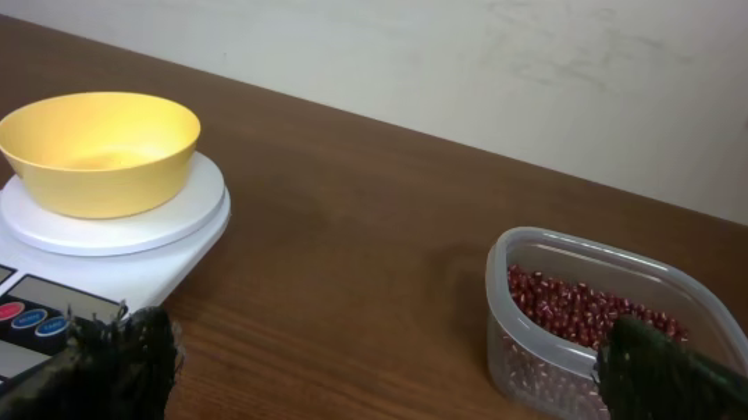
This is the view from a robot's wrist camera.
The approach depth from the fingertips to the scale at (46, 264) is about 0.15 meters.
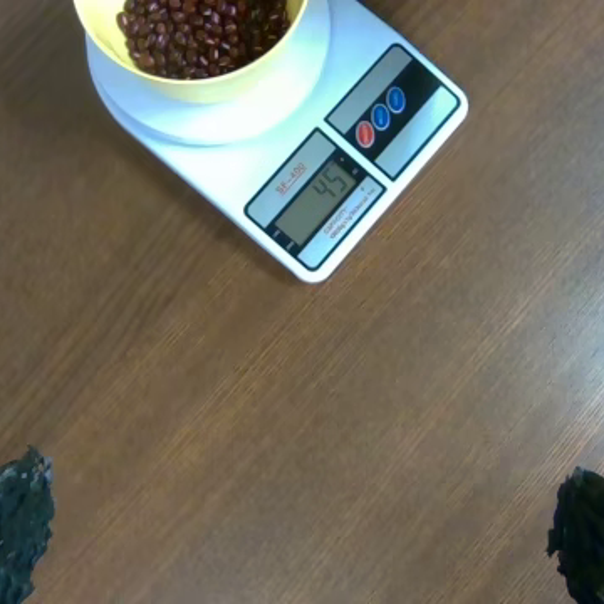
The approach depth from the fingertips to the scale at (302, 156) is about 0.25 meters.
